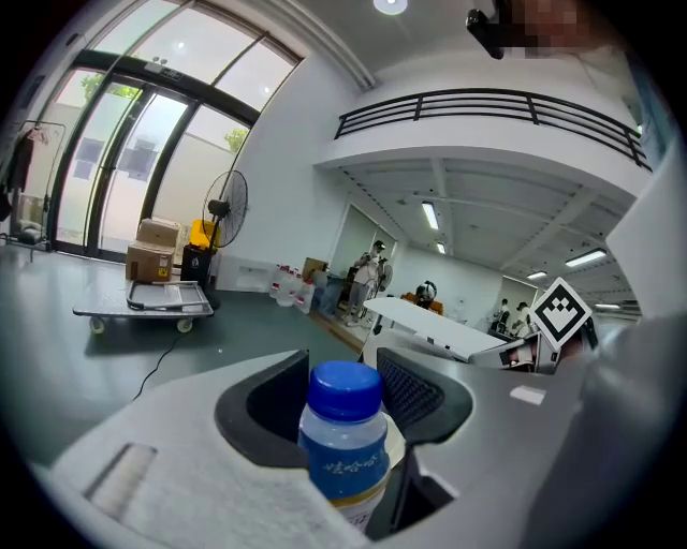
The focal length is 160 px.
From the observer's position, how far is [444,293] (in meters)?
6.175

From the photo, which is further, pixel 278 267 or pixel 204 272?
pixel 278 267

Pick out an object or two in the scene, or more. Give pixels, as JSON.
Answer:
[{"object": "bottle", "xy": [346, 445]}]

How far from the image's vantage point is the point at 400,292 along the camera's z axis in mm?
7279

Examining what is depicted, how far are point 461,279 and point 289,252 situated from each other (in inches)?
257.94

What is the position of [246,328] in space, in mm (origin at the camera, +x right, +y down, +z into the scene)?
(-1006, 575, 1477)

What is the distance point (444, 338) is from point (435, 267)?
22.590 feet

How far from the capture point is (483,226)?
10.189ft

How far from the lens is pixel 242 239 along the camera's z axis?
7.348 ft

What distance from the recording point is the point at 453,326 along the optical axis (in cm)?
92.4

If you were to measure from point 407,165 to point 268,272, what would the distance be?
2.929m

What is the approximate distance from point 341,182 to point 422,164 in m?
1.857

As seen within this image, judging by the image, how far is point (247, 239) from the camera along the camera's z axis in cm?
230.7

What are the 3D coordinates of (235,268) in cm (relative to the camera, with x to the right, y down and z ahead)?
(-162.0, -6.4, 216.3)

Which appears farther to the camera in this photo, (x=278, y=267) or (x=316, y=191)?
(x=316, y=191)

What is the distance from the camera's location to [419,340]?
454 millimetres

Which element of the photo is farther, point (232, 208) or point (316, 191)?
point (316, 191)

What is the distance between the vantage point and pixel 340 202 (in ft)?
11.799
